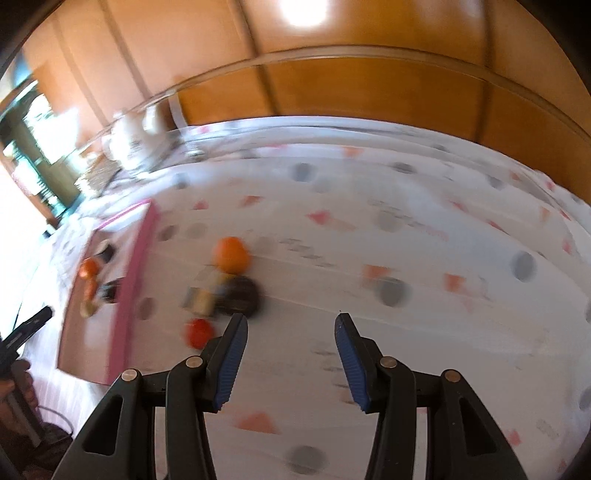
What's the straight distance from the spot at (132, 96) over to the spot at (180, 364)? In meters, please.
0.778 m
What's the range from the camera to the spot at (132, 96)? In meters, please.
0.432 m
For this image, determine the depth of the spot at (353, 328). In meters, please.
0.098 m
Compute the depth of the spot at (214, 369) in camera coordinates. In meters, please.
0.073 m
